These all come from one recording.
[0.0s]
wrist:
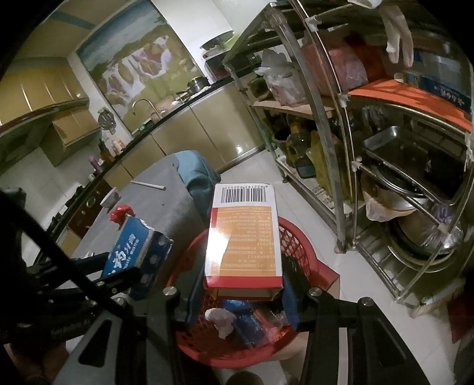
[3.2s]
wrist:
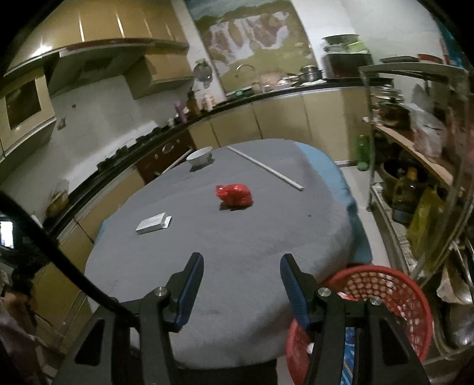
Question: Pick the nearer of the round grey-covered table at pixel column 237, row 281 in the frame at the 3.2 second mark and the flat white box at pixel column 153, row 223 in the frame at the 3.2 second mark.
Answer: The round grey-covered table

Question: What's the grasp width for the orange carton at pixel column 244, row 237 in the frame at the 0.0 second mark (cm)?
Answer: 4.4 cm

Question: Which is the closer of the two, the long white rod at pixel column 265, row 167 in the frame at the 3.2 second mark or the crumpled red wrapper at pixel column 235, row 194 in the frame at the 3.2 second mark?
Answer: The crumpled red wrapper

